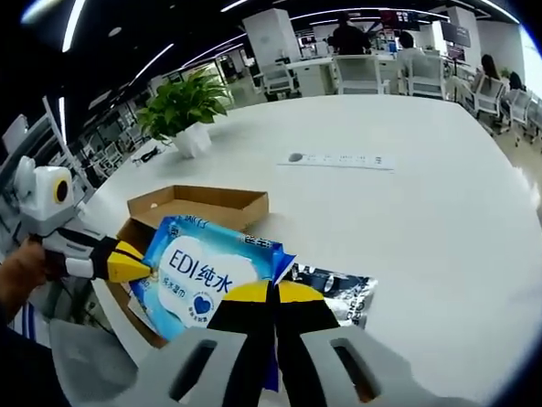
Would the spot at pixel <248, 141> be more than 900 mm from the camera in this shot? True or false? False
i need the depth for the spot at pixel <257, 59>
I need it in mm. 4529 mm.
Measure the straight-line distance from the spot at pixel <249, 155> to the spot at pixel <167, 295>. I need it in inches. About 19.6 in apart.
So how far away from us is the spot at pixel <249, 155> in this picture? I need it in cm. It's roughly 58.3 cm from the lens.
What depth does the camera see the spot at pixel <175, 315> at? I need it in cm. 12.9 cm.
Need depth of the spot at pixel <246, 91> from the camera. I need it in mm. Depth: 4829 mm.
